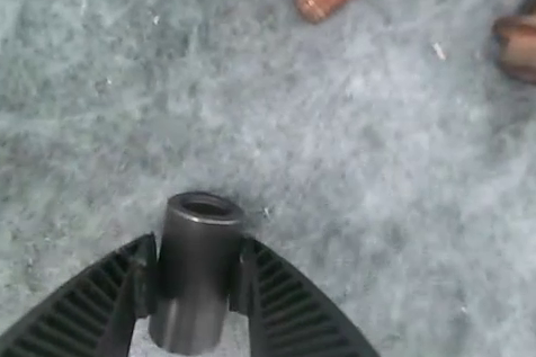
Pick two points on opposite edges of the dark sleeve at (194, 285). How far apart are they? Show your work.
Real size: about 3.7 cm
Opposite edges: (183, 353), (210, 192)
Apparent size = sqrt((210 - 183)^2 + (353 - 192)^2) = 163 px
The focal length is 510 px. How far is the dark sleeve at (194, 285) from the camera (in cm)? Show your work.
Distance = focal length * real size / apparent size = 510 * 3.7 / 163 = 11.6 cm
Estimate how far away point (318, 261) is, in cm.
12.8
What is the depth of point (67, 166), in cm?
12.6
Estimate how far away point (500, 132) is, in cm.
11.8
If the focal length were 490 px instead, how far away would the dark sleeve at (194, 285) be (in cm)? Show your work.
Distance = focal length * real size / apparent size = 490 * 3.7 / 163 = 11.1 cm
